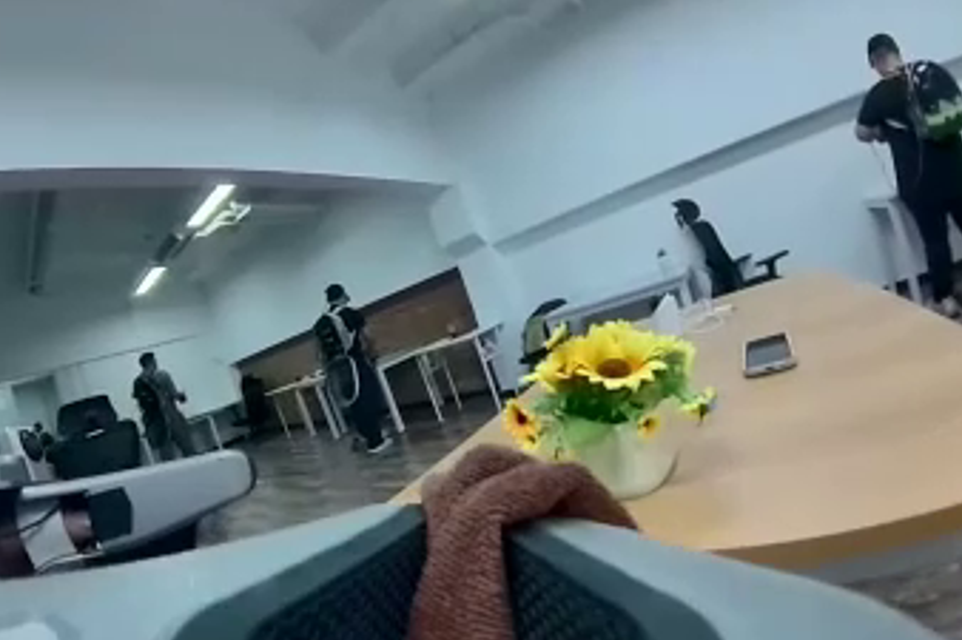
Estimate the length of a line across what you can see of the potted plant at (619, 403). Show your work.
Physical span ≈ 13.3 cm
Opposite edges: (546, 358), (664, 431)
Span in pixels = sqrt((664 - 546)^2 + (431 - 358)^2) = 139 px
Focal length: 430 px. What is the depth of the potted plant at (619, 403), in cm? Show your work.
Distance from the camera = focal length * physical span / span in pixels = 430 * 13.3 / 139 = 41.1 cm
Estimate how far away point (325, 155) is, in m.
2.76
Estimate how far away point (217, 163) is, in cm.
209.6
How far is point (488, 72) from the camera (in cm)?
365.2
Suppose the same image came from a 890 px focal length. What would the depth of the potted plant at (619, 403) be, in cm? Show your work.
Distance from the camera = focal length * physical span / span in pixels = 890 * 13.3 / 139 = 85.2 cm
